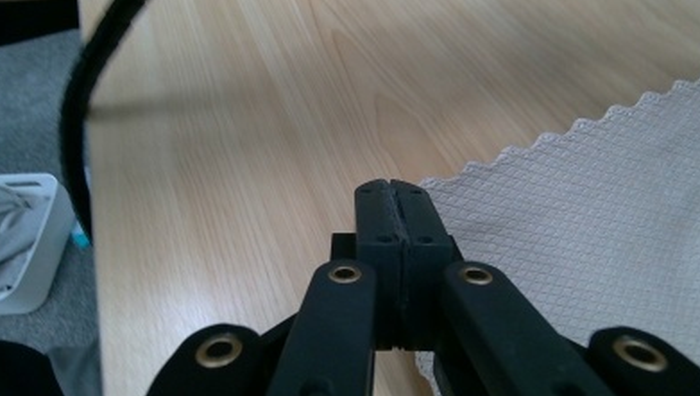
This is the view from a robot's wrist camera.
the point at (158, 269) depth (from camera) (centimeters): 14.8
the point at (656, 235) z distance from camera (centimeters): 15.6
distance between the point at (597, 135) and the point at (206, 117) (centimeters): 18.7
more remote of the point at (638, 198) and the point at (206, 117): point at (206, 117)
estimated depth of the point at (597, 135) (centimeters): 18.0
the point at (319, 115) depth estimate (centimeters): 19.3
